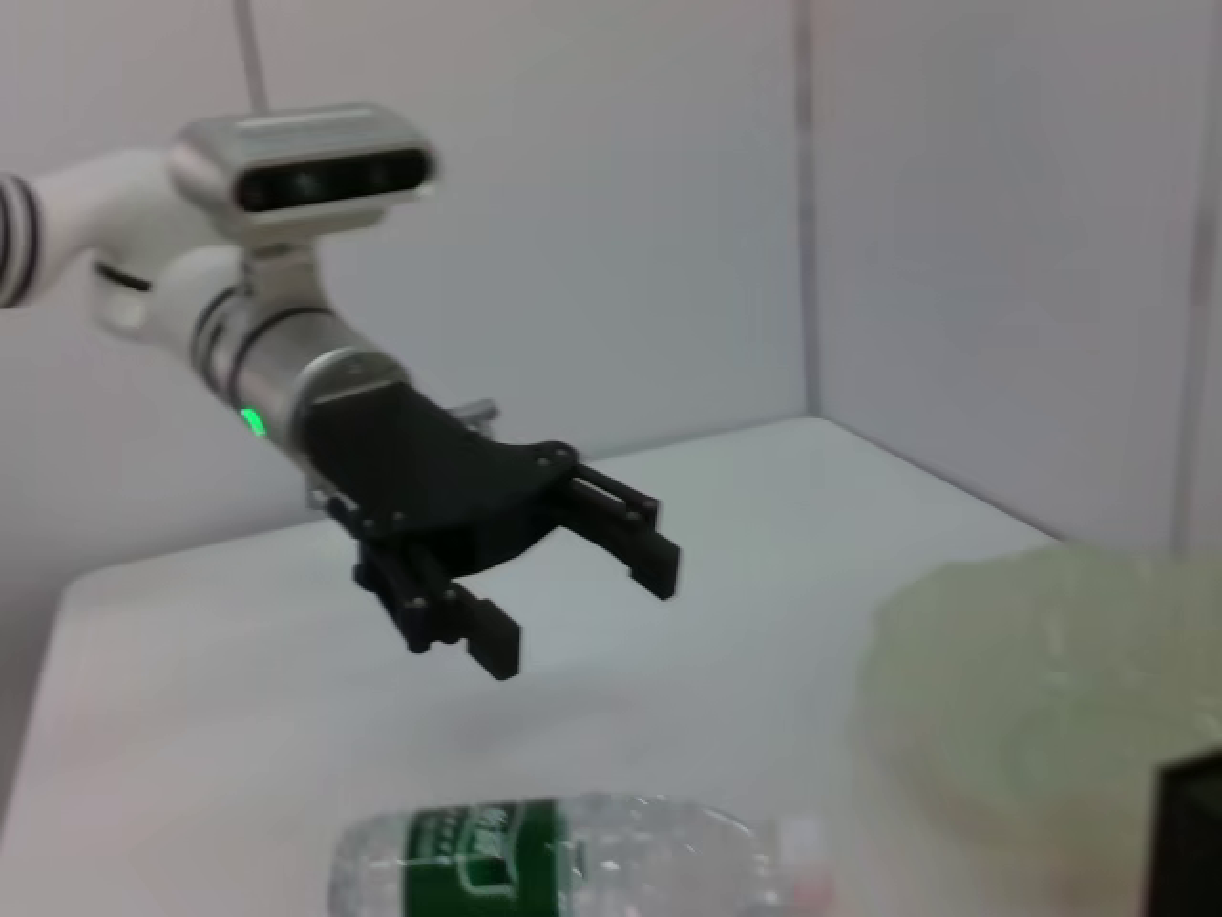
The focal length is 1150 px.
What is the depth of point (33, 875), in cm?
51.1
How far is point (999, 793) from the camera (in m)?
0.491
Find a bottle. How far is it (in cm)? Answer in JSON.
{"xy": [554, 860], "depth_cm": 40.3}
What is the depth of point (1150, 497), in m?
0.640
